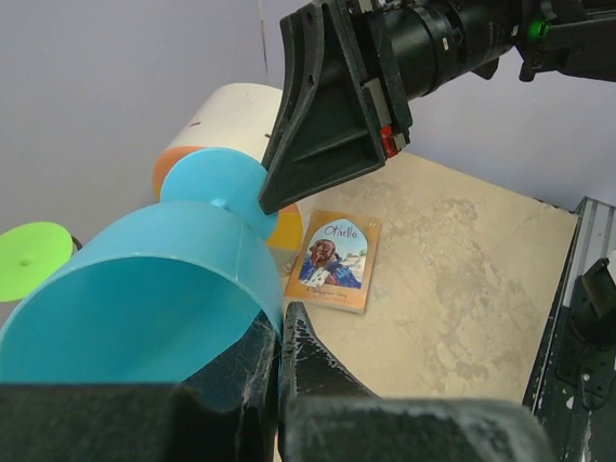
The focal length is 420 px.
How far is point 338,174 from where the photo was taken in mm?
268

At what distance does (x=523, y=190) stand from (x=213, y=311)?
0.840 meters

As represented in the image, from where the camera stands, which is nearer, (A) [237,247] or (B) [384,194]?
(A) [237,247]

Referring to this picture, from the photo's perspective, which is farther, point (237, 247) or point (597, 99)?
point (597, 99)

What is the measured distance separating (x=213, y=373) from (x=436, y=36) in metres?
0.244

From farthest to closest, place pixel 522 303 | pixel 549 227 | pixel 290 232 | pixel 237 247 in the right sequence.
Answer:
pixel 549 227 > pixel 522 303 > pixel 290 232 > pixel 237 247

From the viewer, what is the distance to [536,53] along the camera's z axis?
0.265 meters

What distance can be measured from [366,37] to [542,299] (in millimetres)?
600

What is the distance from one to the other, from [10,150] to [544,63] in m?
0.626

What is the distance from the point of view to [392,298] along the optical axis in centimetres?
68.2

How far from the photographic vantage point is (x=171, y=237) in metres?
0.124

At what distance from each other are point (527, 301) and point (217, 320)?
0.635 metres

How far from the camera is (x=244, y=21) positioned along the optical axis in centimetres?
87.9

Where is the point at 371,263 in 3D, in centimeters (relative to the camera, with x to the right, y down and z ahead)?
(10.9, 5.6, 71.8)

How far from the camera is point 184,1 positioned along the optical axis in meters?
0.731

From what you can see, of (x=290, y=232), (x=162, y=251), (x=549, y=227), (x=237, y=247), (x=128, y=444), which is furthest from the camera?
(x=549, y=227)

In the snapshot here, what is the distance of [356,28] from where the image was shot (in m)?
0.243

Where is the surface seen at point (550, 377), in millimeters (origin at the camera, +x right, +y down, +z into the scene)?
(348, 210, 592)

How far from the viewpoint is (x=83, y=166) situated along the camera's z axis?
2.200 feet

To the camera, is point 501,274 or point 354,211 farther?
point 354,211

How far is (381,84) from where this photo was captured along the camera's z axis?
250 mm

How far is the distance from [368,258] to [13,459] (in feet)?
2.318

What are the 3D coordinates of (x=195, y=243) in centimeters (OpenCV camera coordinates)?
(-3.3, 0.4, 12.4)
